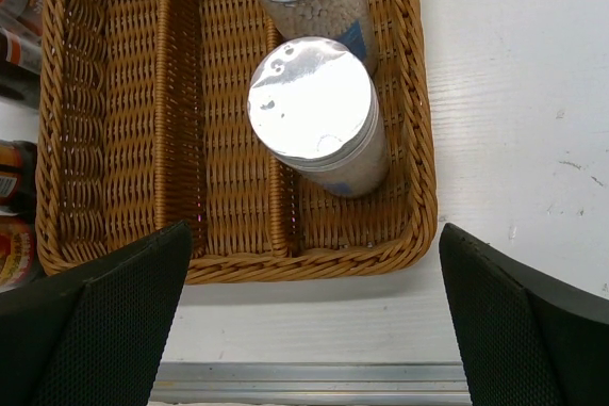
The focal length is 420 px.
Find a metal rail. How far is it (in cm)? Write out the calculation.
Location: (311, 385)
Opposite edges: (311, 364), (311, 405)
Size in the image = 405 − 364 = 41 px
Real size ≈ 3.1 cm
Depth = focal length × real size ÷ size in the image = 420 × 3.1 ÷ 41 = 31.8 cm
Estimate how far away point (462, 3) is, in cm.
33.8
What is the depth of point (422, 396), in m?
0.31
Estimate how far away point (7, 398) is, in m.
0.07
